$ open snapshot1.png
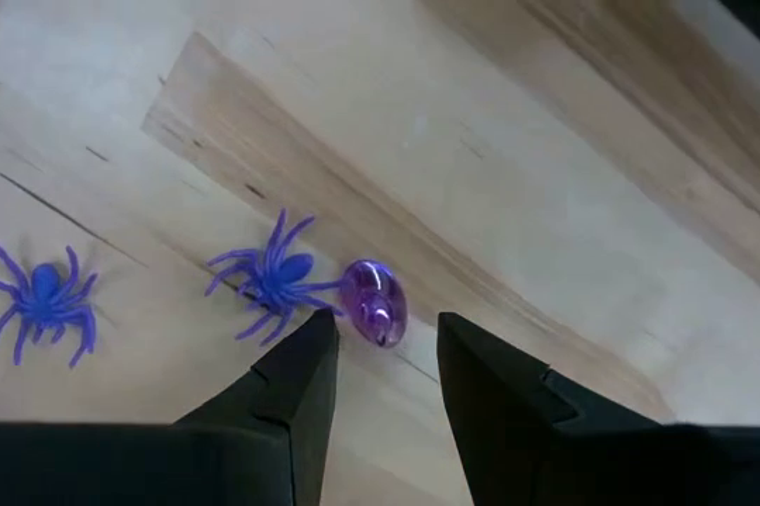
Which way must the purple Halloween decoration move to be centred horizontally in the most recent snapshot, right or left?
Right.
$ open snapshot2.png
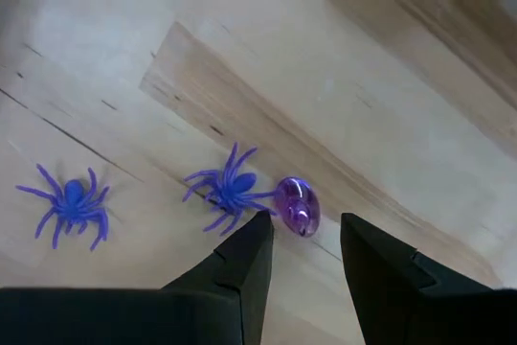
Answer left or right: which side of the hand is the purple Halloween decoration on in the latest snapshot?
Left.
